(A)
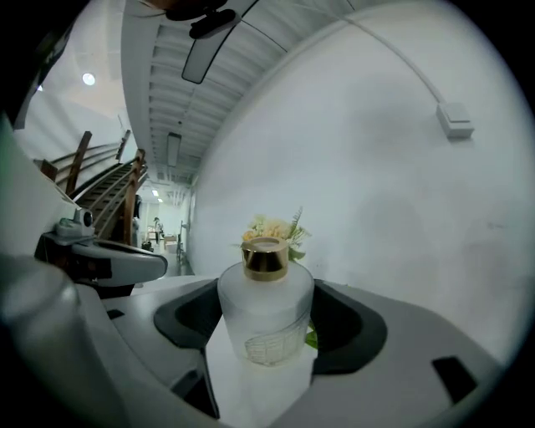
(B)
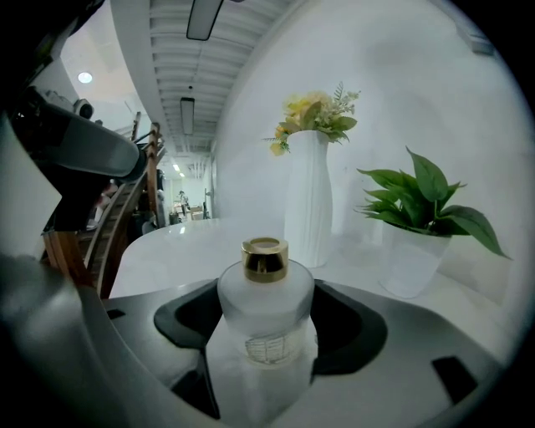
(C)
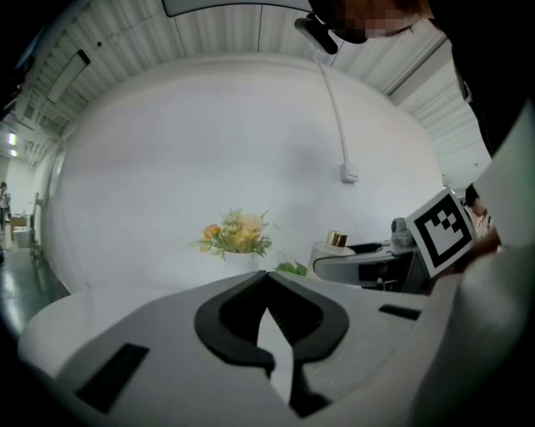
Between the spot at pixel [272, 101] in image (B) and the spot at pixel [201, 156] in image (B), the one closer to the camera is the spot at pixel [272, 101] in image (B).
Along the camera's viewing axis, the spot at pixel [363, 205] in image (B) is 14.4 inches out.
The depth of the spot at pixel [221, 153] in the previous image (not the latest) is 79.9 inches.
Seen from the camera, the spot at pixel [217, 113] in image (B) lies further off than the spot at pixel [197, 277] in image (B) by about 69.0 inches.
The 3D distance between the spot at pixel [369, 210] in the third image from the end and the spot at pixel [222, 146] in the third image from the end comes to 68.5 inches.
